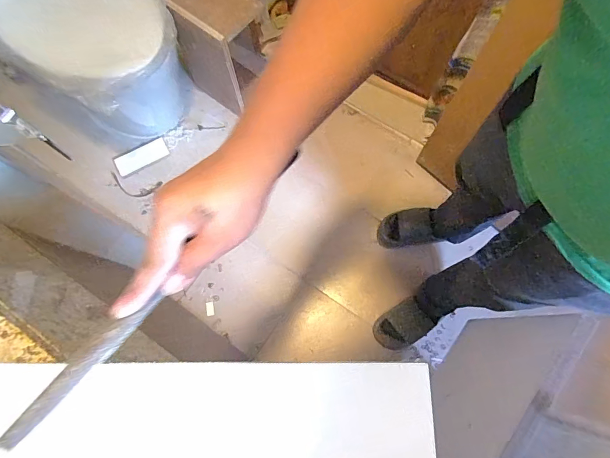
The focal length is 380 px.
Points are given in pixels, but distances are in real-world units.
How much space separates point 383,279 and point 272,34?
0.956 m

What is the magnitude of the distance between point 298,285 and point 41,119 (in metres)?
1.079

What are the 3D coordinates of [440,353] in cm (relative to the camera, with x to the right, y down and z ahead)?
(40.6, 37.3, 113.7)

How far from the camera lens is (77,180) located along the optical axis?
1.290m

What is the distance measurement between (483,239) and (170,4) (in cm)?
109.4

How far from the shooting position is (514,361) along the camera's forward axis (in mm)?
746

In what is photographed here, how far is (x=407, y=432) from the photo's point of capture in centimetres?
27.4

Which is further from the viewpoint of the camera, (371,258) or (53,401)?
(371,258)

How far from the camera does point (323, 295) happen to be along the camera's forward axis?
1227 millimetres

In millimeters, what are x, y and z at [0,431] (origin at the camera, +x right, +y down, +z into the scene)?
(-227, 151, 283)

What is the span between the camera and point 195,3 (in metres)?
1.028

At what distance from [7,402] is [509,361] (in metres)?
0.804

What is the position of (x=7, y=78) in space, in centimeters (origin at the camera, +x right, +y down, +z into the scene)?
(-104.4, -52.5, 133.4)

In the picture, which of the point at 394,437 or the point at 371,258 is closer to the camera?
the point at 394,437

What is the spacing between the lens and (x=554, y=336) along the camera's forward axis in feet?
2.169

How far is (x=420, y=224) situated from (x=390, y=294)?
24.8 cm

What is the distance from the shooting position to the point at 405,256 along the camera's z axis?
4.134 feet

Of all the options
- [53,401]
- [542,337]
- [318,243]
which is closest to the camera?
[53,401]

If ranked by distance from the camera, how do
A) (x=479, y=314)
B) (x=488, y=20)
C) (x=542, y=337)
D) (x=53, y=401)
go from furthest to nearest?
(x=479, y=314)
(x=488, y=20)
(x=542, y=337)
(x=53, y=401)

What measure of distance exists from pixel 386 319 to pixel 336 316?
6.41 inches

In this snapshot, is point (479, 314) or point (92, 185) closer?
point (479, 314)

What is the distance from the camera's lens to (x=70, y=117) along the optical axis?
141.5 centimetres

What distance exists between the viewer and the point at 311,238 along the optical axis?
1254mm
